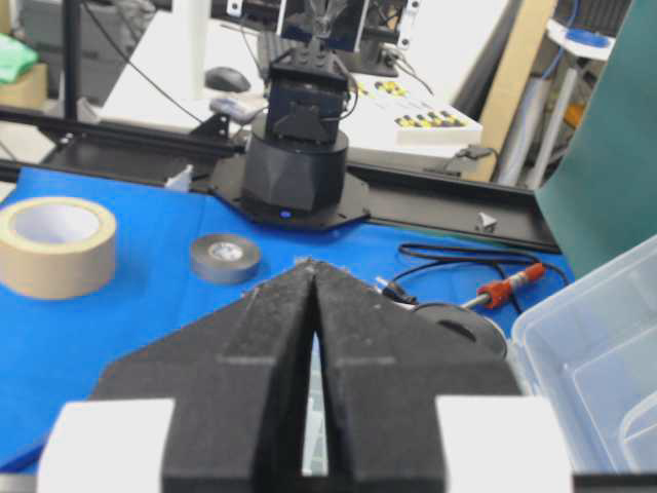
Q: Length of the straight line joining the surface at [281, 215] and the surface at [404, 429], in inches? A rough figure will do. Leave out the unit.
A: 27
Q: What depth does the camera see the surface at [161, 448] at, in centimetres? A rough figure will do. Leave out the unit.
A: 8
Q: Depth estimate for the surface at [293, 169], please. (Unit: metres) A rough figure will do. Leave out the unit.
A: 0.74
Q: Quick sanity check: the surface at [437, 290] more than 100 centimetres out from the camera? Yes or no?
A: No
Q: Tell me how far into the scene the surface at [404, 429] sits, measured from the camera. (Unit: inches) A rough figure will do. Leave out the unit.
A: 3
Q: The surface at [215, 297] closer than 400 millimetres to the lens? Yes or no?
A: No
